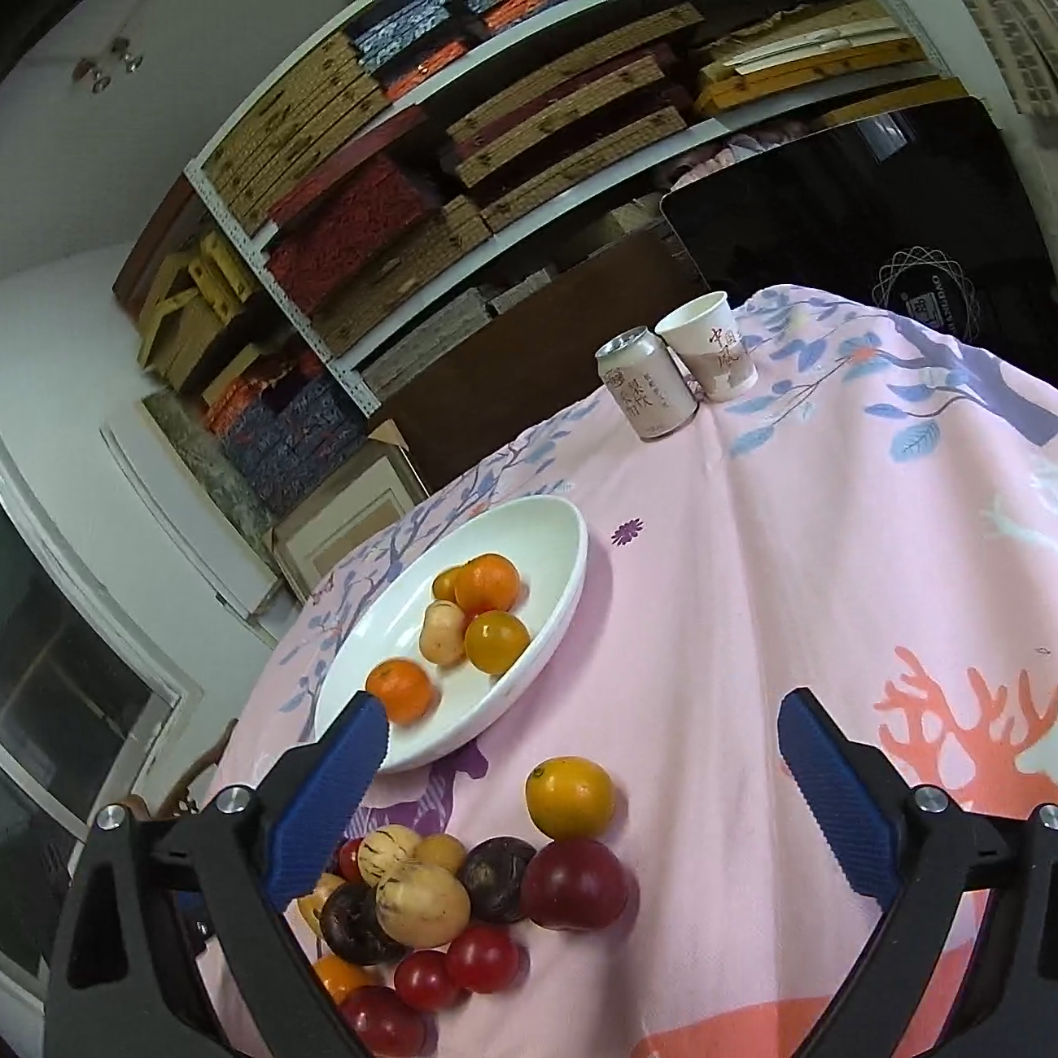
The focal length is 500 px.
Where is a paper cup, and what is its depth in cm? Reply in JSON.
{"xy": [701, 332], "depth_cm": 38.1}
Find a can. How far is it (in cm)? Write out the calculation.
Pixel: (638, 369)
Edges: (615, 400), (677, 366)
Size in the image = sqrt((677 - 615)^2 + (400 - 366)^2) = 71 px
Actual size ≈ 6.2 cm
Depth = focal length * actual size / size in the image = 500 * 6.2 / 71 = 43.7 cm
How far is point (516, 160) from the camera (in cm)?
89.2
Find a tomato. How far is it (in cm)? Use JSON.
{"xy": [480, 956], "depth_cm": 14.4}
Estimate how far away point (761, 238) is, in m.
0.86
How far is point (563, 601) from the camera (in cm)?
26.8
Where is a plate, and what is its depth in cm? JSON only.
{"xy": [539, 534], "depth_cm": 38.6}
